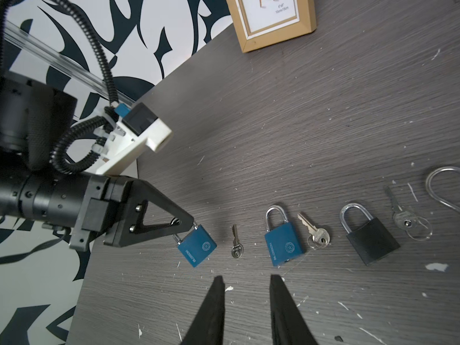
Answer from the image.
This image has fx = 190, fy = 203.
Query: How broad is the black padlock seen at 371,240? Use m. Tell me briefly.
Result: 0.032 meters
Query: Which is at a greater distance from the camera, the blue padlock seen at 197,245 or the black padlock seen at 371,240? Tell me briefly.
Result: Probably the blue padlock.
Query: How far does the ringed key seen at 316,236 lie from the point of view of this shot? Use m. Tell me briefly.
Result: Roughly 0.205 meters.
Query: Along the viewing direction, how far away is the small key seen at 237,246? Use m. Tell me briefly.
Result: Looks like 0.262 meters.
